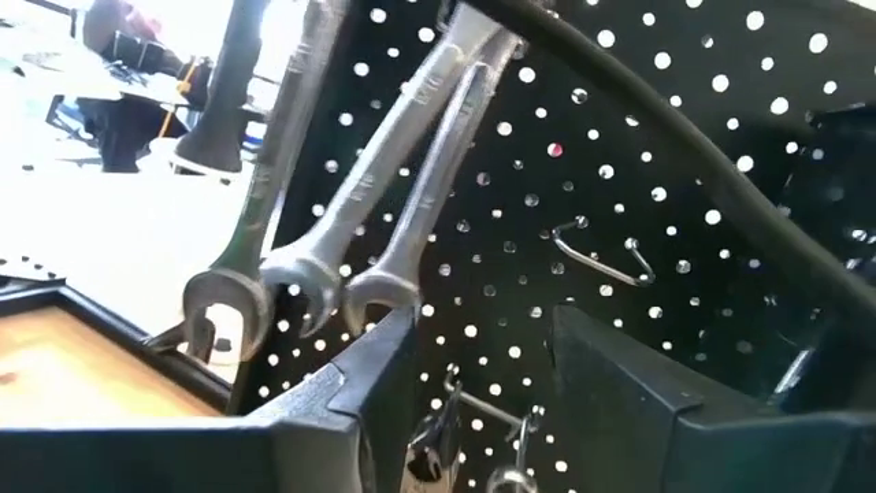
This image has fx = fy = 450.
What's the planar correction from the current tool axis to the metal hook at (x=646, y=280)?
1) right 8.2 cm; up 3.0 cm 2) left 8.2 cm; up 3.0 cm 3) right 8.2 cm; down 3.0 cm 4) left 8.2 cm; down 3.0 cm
3

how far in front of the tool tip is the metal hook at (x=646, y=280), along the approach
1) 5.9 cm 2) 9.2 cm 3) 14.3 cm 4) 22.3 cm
2

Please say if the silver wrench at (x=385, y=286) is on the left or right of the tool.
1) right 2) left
2

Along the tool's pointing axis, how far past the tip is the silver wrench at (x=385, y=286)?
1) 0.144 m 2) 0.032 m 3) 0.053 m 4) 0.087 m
2

